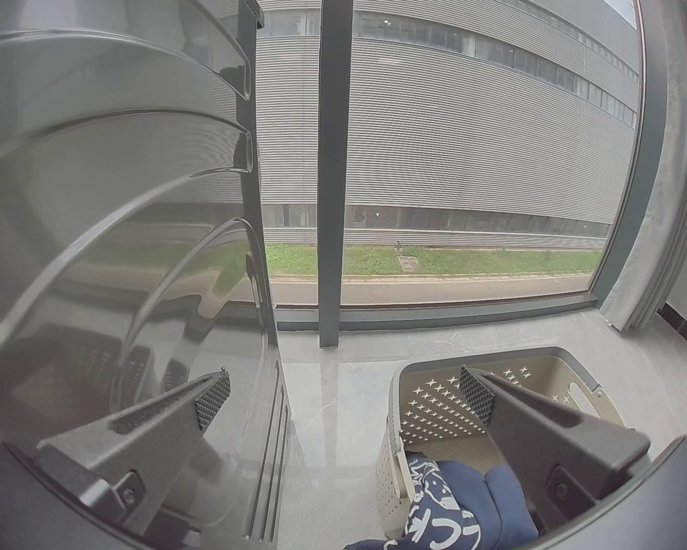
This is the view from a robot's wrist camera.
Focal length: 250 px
**Question:** Compute the depth of the spot at (x=327, y=97) in camera coordinates.
**Answer:** 0.463 meters from the camera.

**Question:** How far does the camera sit from the spot at (x=571, y=265)?
**Answer:** Close to 0.968 meters.

**Question:** What's the straight distance from the spot at (x=335, y=463) over to the spot at (x=511, y=171)?
**Answer:** Roughly 1.034 meters in a straight line.

**Question:** What's the distance to the spot at (x=335, y=463) from the camera position?
**Answer:** 0.525 meters from the camera.

**Question:** Distance of the spot at (x=361, y=464) from the lens?
**Answer:** Looks like 0.524 meters.

